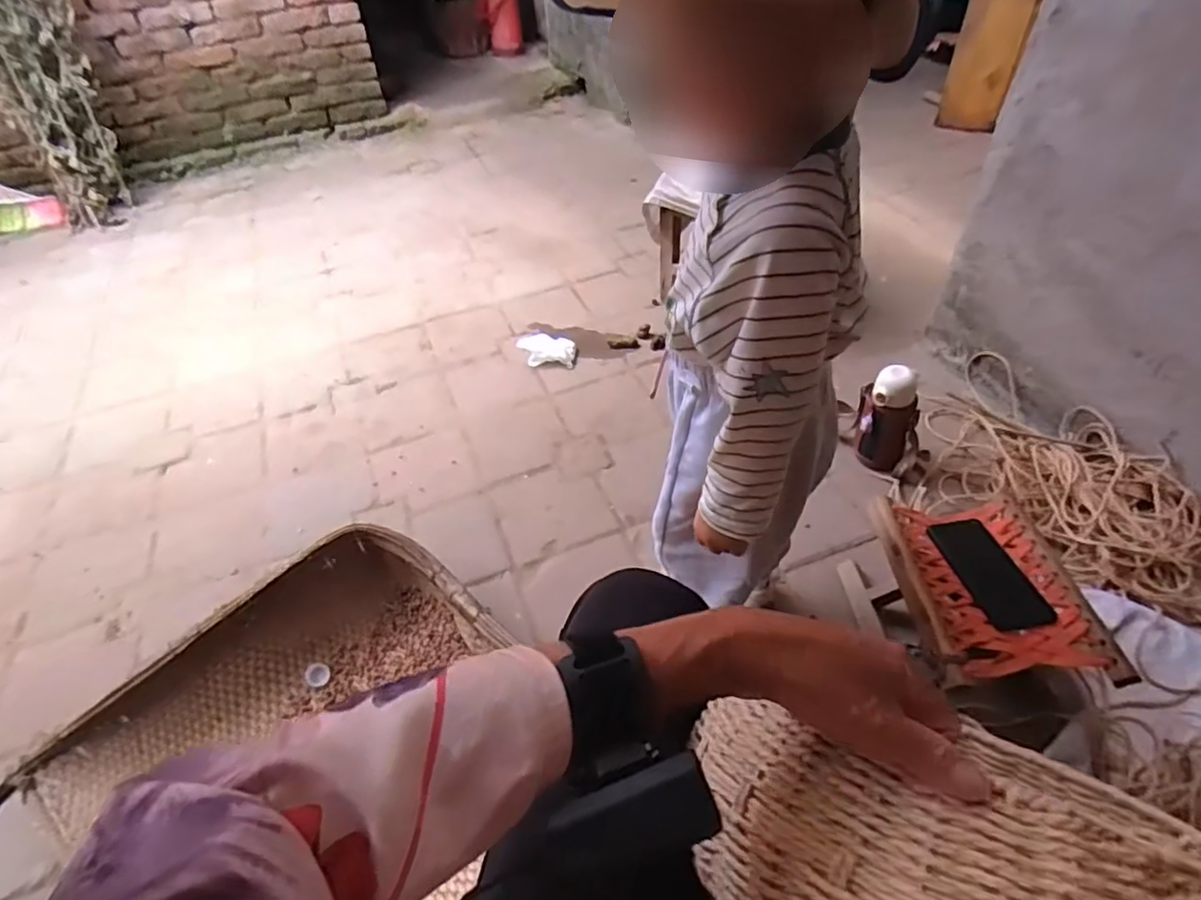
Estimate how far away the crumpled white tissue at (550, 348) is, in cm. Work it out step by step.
Edge pixels: (516, 346), (576, 347)
True size across the view: about 14.6 cm
Size in the image = sqrt((576 - 516)^2 + (347 - 346)^2) = 60 px
Focal length: about 630 px
Depth = focal length * true size / size in the image = 630 * 14.6 / 60 = 153.3 cm
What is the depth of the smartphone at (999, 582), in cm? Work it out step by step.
Edge pixels: (941, 523), (1031, 630)
True size across the view: about 18.8 cm
Size in the image = sqrt((1031 - 941)^2 + (630 - 523)^2) = 140 px
Depth = focal length * true size / size in the image = 630 * 18.8 / 140 = 84.6 cm
